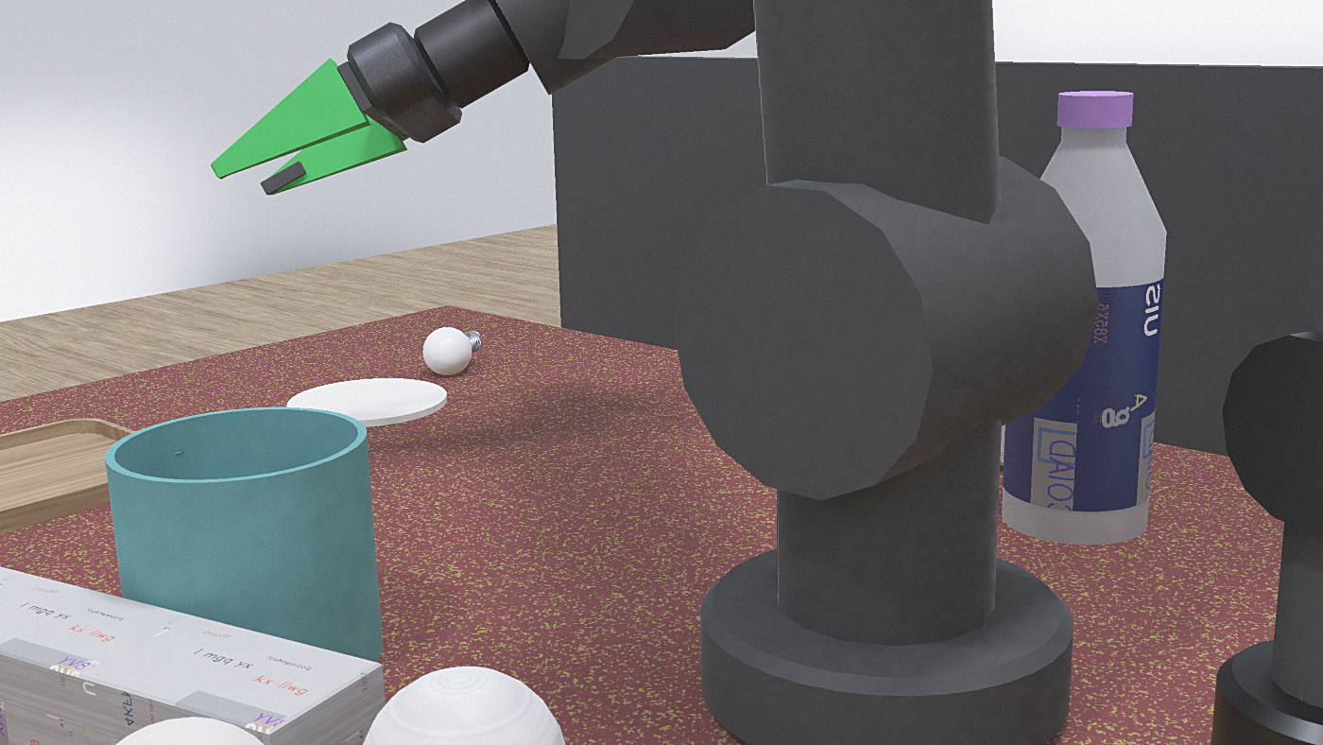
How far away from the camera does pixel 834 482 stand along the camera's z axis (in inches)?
16.73

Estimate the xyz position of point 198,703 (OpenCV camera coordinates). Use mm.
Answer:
(-132, 94, 414)

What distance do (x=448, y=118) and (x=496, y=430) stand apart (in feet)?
0.608

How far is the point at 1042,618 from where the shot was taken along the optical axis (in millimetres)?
468

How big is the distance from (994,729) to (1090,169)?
10.24 inches

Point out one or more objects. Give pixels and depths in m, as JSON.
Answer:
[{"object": "coaster", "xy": [375, 400], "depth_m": 0.858}, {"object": "bottle", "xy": [1110, 400], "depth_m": 0.607}]

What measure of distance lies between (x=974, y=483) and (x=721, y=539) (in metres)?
0.207

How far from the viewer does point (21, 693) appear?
45.0cm

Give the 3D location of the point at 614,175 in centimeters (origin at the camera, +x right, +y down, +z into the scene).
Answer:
(-3.8, -15.9, 117.1)

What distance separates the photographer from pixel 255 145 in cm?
64.5

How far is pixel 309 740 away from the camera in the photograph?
0.413m

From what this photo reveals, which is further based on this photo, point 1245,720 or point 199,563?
point 199,563

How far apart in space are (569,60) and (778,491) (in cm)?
27.9

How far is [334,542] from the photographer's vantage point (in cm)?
49.6

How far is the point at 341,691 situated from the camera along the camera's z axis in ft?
1.387

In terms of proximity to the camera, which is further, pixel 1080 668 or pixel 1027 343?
pixel 1080 668

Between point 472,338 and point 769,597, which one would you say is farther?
point 472,338

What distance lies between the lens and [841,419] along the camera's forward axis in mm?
419
